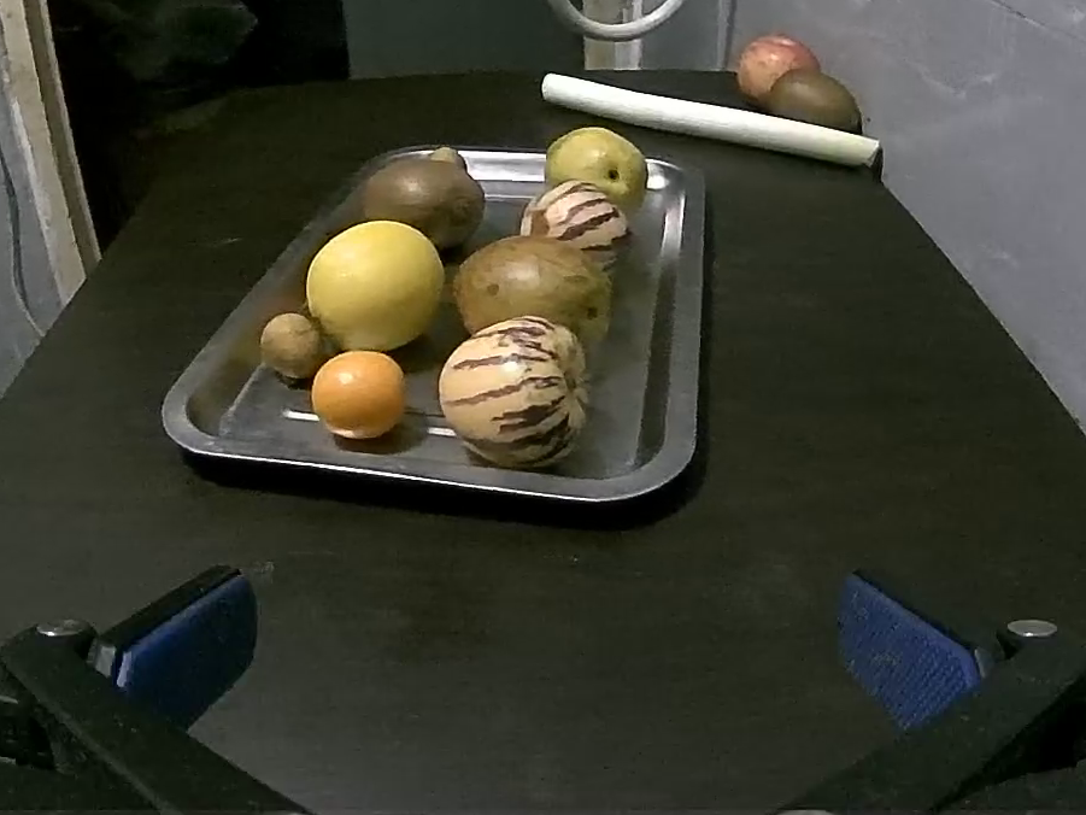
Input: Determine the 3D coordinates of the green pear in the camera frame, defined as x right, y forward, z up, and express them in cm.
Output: (2.2, 44.6, 9.7)
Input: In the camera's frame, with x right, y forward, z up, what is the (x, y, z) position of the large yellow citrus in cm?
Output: (-7.2, 35.9, 3.1)
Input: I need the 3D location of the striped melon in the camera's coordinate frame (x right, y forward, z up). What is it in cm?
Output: (-1.3, 29.6, -1.0)
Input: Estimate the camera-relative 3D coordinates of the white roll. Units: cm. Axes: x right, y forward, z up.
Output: (10.7, 58.9, 16.3)
